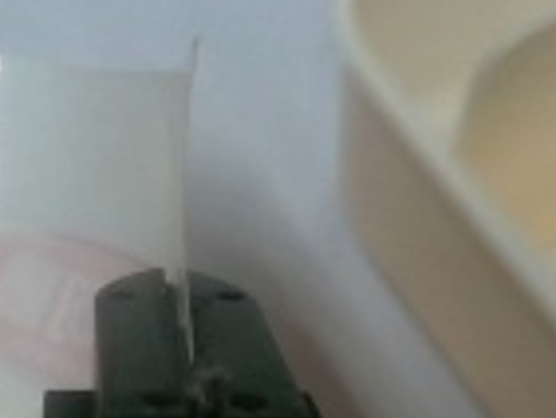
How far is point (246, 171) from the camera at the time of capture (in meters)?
0.18

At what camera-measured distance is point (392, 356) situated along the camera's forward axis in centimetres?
15.4

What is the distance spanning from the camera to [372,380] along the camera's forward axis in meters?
0.15

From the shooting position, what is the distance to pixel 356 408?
0.487ft

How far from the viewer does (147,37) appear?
0.648ft

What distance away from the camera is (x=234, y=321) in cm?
9.8

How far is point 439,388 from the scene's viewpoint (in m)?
0.15

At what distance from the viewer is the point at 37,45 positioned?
193mm
